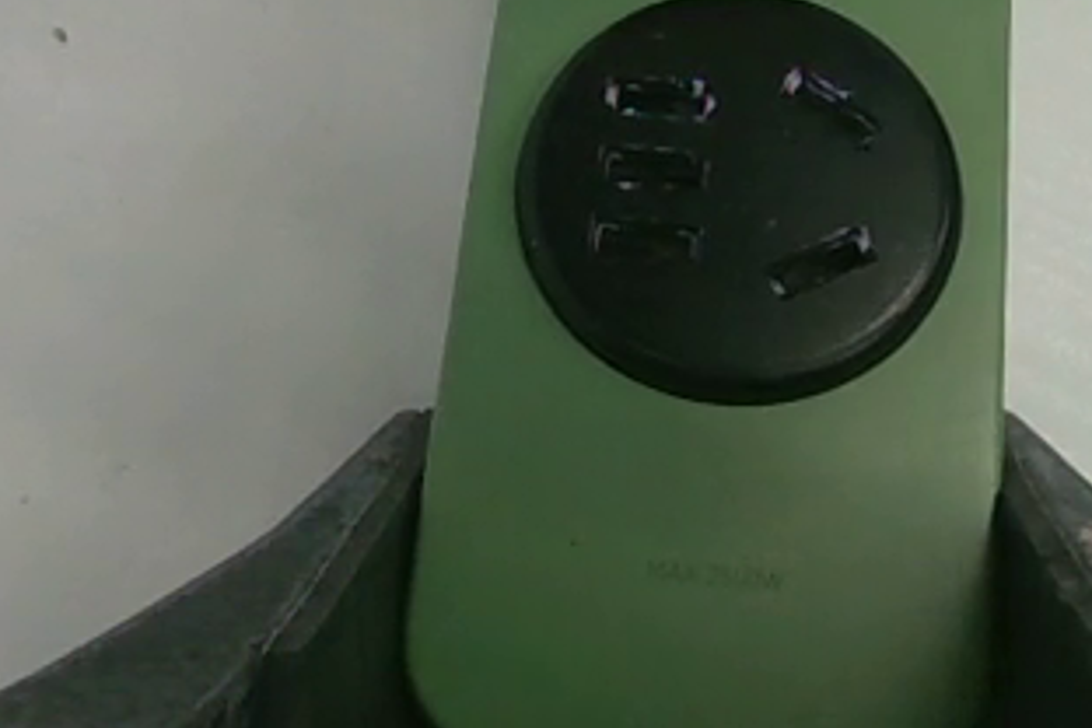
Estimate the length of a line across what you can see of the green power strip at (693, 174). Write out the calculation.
True size ≈ 4.4 cm
Edge pixels: (479, 160), (1003, 195)
Size in the image = sqrt((1003 - 479)^2 + (195 - 160)^2) = 525 px
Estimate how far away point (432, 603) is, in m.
0.11
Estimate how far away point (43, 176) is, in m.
0.17
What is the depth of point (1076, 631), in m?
0.10
